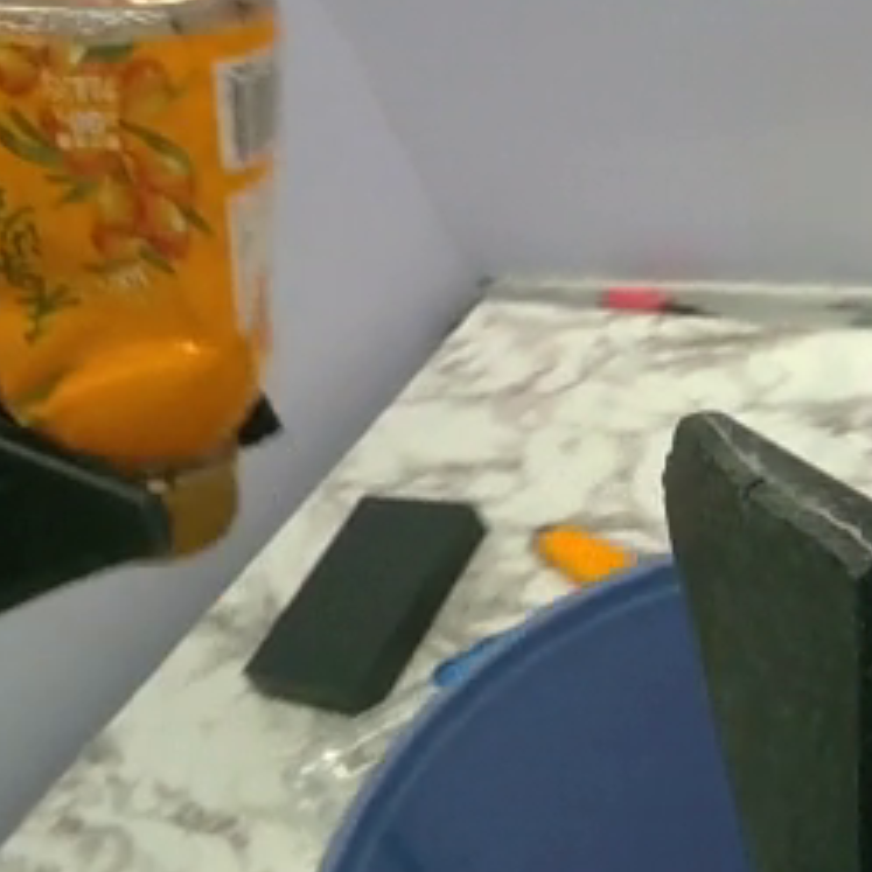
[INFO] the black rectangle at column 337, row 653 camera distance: 85.2 cm
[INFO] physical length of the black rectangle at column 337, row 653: 15.9 cm
